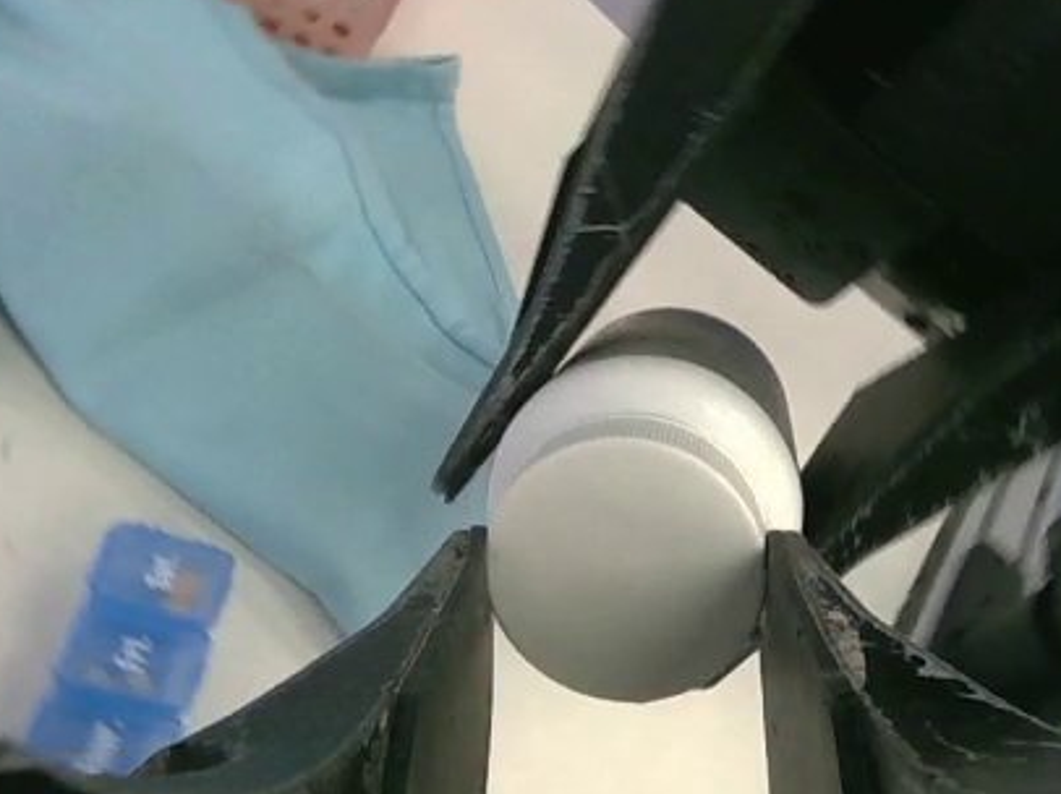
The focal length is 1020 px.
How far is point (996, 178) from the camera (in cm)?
15.6
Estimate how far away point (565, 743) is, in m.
0.385
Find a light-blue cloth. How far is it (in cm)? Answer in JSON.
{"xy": [226, 225], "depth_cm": 36.3}
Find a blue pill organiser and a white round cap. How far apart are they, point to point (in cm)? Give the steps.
Blue pill organiser: at (139, 646), depth ≈ 30.1 cm
White round cap: at (644, 476), depth ≈ 13.6 cm
Offset across the image ≈ 16.2 cm
Depth offset = 30.1 − 13.6 = 16.5 cm
Straight-line distance = √(offset across the image² + depth offset²) = √(16.2² + 16.5²) = 23.1 cm
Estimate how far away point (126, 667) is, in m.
0.296
